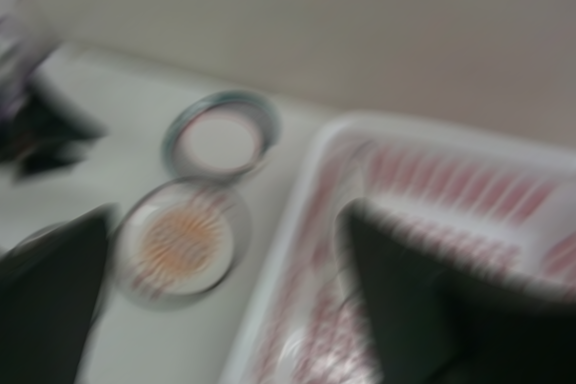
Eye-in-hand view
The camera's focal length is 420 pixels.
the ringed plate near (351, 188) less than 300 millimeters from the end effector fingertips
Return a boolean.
False
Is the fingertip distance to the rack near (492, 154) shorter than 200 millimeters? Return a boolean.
False
